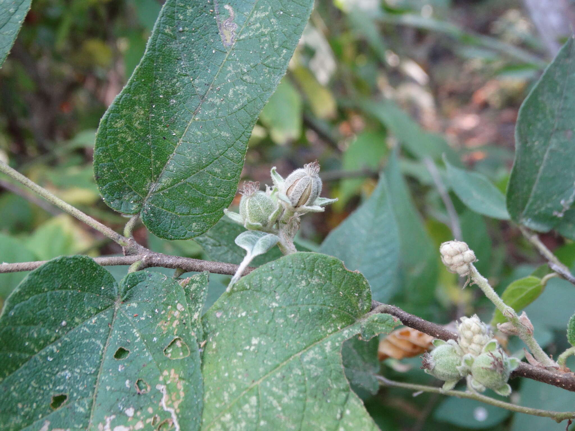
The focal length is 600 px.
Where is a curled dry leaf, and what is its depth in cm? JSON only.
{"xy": [403, 344], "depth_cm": 13.7}
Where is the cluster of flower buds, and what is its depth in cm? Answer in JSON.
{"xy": [280, 199], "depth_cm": 10.9}
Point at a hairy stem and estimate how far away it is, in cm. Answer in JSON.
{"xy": [511, 318], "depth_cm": 10.8}
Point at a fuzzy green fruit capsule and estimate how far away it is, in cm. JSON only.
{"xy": [493, 370], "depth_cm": 10.1}
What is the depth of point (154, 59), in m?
0.11
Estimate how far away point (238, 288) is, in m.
0.10
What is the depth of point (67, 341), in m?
0.10
